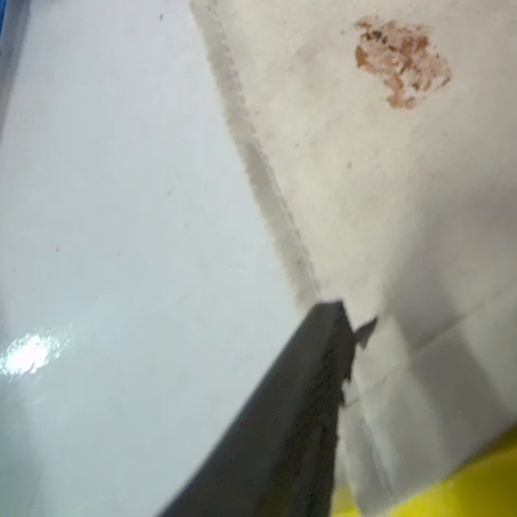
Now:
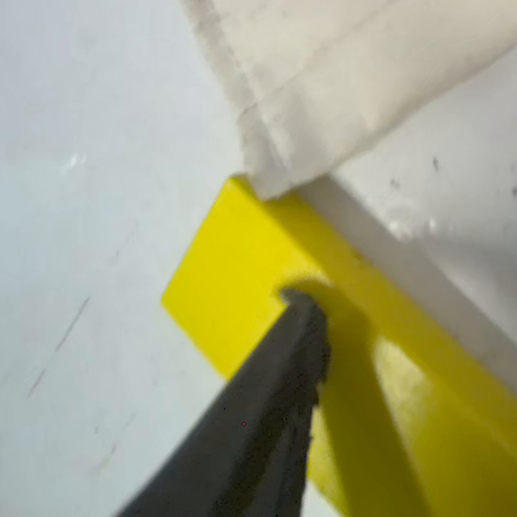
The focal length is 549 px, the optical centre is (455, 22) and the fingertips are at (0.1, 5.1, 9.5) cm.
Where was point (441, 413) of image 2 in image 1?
out of view
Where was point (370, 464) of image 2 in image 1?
out of view
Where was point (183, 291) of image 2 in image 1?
out of view
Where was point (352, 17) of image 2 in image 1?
[458, 307]
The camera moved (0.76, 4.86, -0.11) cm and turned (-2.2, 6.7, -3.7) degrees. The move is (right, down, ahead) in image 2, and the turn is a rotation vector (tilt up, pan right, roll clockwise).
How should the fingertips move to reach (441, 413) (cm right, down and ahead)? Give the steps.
Same point in image 1: out of view, so can't triangulate
Depth ~ 9.1 cm
Right of the camera ~ -0.2 cm
Down from the camera ~ 6.1 cm
Offset = (right, down, depth) - fingertips = (-0.2, 6.1, 9.1) - (0.1, 5.1, 9.5) = (-0.3, 1.0, -0.4) cm
Between the fingers? yes
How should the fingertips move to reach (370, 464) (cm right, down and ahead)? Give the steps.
Same point in image 1: out of view, so can't triangulate
Depth ~ 9.4 cm
Right of the camera ~ -1.5 cm
Down from the camera ~ 7.1 cm
Offset = (right, down, depth) - fingertips = (-1.5, 7.1, 9.4) - (0.1, 5.1, 9.5) = (-1.6, 2.0, -0.1) cm
Between the fingers? maybe
